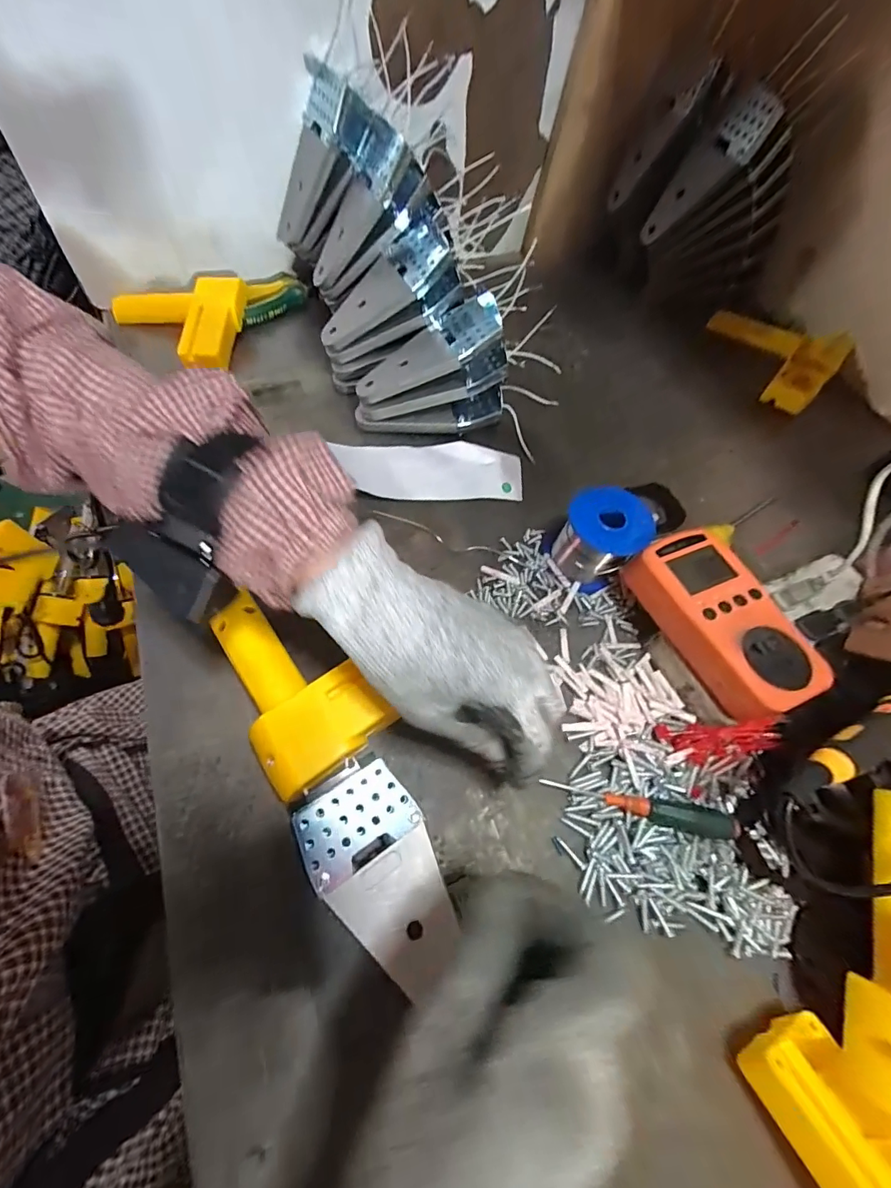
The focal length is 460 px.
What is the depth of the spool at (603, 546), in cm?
37.1
